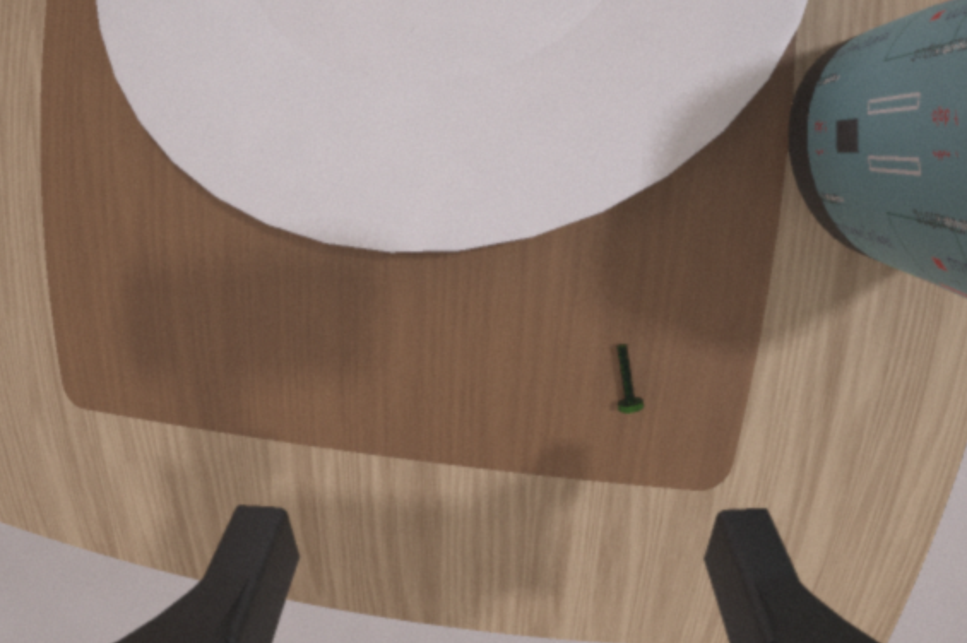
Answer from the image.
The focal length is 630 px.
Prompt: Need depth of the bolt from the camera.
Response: ~165 mm.

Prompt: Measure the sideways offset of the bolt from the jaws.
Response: Right: 34 mm.

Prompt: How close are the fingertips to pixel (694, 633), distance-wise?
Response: ~126 mm.

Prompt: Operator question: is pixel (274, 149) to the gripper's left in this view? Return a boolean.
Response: True

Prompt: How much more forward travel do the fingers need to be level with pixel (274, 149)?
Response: ~76 mm.

